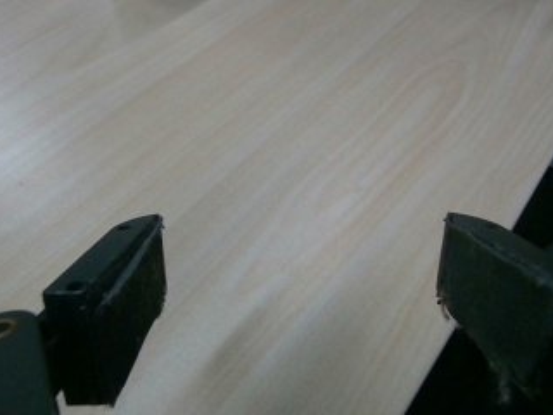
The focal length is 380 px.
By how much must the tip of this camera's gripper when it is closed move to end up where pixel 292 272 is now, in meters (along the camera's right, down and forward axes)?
(-0.002, 0.017, 0.031)

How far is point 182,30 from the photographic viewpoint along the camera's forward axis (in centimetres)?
24.4

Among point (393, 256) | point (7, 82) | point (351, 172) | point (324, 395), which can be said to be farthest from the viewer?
point (7, 82)

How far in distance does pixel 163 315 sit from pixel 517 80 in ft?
0.698

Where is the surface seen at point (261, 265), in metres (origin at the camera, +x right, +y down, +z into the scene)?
(-0.006, 0.023, 0.147)

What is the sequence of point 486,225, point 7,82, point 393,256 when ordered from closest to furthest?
point 486,225
point 393,256
point 7,82

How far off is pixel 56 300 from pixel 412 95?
0.621ft

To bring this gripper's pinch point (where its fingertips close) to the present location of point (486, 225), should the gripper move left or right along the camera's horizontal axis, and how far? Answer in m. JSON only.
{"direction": "right", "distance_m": 0.042}

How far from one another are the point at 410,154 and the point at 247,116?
83 mm

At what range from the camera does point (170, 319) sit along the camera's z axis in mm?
136

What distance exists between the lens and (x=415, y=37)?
8.97 inches

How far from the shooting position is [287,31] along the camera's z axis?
9.35 inches

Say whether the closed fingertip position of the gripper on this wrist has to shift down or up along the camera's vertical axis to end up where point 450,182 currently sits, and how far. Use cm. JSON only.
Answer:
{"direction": "up", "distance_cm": 1.9}

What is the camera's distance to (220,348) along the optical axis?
0.130 metres

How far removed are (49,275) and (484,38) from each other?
0.262 m

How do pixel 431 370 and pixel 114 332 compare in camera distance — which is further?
pixel 431 370

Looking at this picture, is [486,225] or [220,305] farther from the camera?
[220,305]

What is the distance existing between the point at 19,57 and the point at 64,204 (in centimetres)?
13.5

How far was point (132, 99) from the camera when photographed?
207mm

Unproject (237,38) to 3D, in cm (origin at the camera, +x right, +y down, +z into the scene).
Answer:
(-2.4, -10.6, 23.5)

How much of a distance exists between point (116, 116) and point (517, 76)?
0.715 ft

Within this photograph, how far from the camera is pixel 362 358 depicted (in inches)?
4.95

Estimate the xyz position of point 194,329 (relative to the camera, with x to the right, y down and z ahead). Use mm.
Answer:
(-29, 44, 134)

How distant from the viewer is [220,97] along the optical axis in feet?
0.669

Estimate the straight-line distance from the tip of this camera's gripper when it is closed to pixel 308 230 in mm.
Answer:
41

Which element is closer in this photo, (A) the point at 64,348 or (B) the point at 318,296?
(A) the point at 64,348

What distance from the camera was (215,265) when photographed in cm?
14.8
